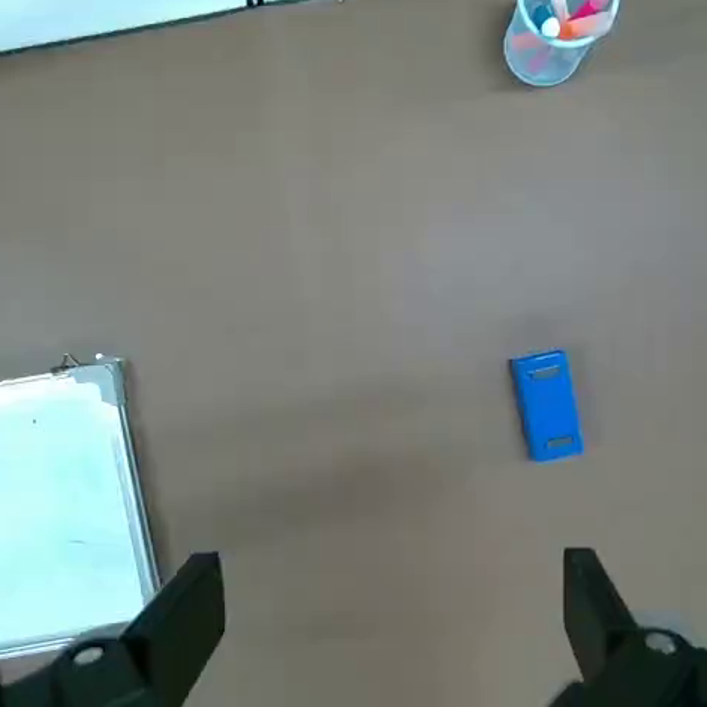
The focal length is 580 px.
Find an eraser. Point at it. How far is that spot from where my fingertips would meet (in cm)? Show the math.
Where the fingertips would meet: pixel (398, 553), depth ~ 15.6 cm
Eraser: pixel (547, 406), depth ~ 58.8 cm
Forward = object depth - fingertip depth = 58.8 - 15.6 = 43.2 cm
Right of the fingertips ~ 12.7 cm
Down from the fingertips ~ 0.3 cm
Total distance = sqrt(forward**2 + right**2 + down**2) = sqrt(43.2**2 + 12.7**2 + 0.3**2) = 45.0 cm
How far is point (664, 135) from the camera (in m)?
0.60
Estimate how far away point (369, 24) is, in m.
0.59
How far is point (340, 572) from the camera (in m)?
0.63
